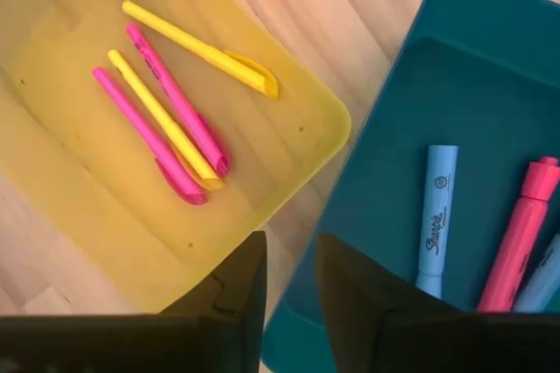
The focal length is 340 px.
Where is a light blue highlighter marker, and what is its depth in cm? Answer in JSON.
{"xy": [443, 153], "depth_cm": 23.0}
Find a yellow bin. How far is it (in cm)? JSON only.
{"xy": [19, 96], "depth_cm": 28.8}
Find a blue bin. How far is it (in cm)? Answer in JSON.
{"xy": [488, 91], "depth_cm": 23.2}
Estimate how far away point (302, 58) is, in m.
0.250
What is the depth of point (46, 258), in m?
0.309
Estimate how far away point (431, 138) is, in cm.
24.3
